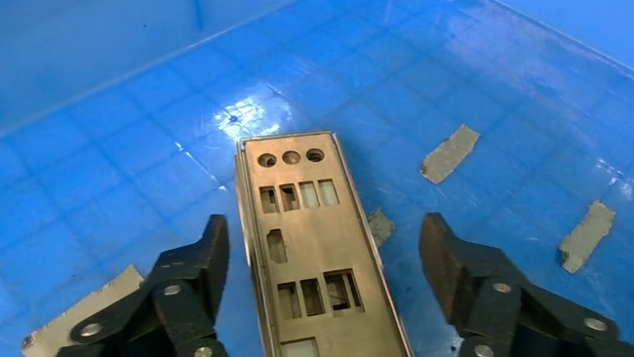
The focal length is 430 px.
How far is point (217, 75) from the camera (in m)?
0.231
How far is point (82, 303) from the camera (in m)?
0.156
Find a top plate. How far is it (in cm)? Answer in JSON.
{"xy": [321, 274], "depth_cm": 15.8}
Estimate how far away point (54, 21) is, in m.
0.185
